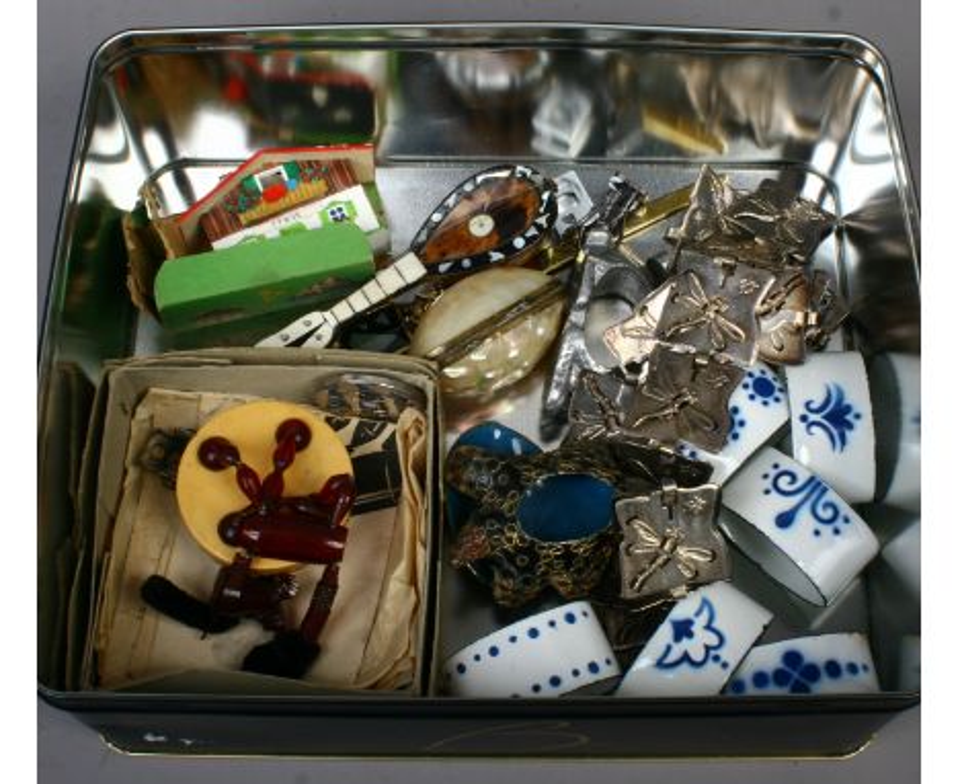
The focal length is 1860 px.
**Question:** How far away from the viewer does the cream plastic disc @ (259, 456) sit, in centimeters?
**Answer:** 52.2 centimeters.

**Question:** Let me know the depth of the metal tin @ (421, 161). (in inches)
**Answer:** 23.9 inches.

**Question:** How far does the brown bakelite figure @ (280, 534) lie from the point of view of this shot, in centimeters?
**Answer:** 48.8 centimeters.

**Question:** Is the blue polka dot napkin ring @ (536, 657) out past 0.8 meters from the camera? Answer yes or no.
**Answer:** No.

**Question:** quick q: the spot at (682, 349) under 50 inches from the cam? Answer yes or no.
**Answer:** Yes.

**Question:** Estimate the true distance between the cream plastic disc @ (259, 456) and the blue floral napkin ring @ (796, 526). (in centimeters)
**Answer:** 15.3 centimeters.

